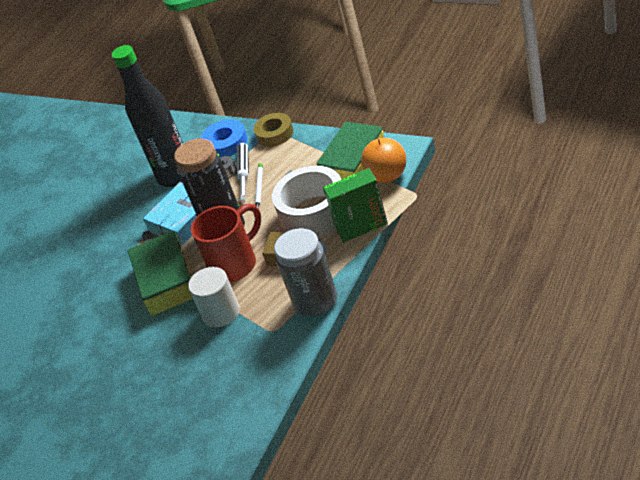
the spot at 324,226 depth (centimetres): 148
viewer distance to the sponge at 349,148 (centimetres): 157
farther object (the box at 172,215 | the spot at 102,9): spot at 102,9
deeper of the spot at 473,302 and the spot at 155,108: spot at 473,302
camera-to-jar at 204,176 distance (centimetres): 144
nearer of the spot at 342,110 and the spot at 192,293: spot at 192,293
